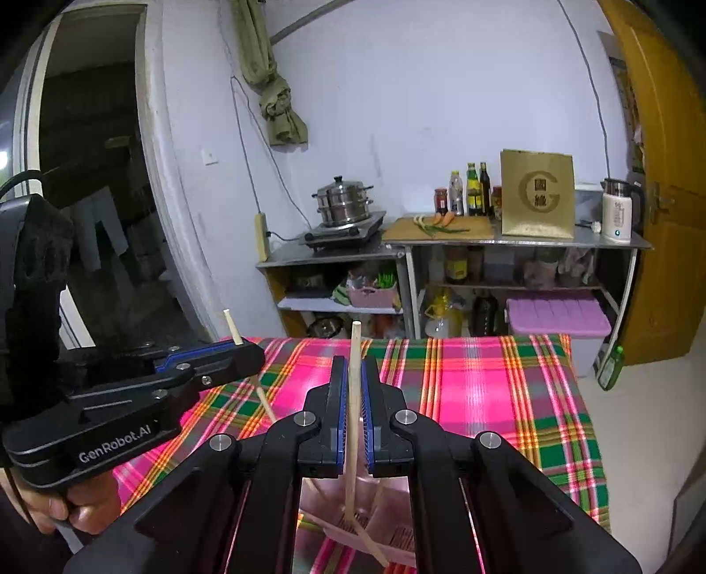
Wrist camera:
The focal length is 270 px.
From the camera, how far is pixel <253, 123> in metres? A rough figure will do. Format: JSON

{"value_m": 1.16}

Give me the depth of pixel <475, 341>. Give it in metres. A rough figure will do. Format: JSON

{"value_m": 0.47}

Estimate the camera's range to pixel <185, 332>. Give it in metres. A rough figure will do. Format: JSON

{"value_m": 2.11}

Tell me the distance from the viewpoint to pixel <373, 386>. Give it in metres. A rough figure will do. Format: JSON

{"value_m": 0.10}

